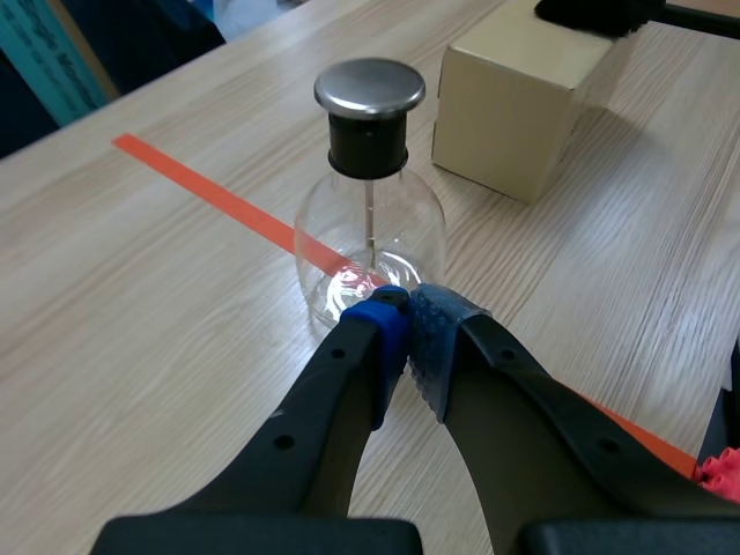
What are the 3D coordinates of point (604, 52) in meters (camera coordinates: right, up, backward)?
(0.161, 0.164, -0.314)

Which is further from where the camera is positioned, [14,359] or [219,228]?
[219,228]

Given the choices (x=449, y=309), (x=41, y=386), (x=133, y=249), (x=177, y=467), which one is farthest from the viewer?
(x=133, y=249)

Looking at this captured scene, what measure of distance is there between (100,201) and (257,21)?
188.1 cm

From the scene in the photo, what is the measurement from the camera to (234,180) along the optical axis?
15.61 inches

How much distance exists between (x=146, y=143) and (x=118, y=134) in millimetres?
38

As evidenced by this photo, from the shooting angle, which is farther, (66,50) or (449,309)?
(66,50)

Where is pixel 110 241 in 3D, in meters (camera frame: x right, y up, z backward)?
(-0.208, 0.037, -0.358)

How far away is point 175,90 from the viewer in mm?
492

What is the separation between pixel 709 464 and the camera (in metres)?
0.241

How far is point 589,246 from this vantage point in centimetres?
34.0

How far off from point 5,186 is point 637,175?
0.556m

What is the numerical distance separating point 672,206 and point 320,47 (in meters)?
0.411

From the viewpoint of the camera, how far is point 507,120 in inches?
13.02

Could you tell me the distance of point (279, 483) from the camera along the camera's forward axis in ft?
0.180

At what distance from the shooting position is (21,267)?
13.55 inches

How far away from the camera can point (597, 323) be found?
0.983 feet

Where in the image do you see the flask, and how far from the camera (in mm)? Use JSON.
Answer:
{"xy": [371, 226], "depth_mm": 239}
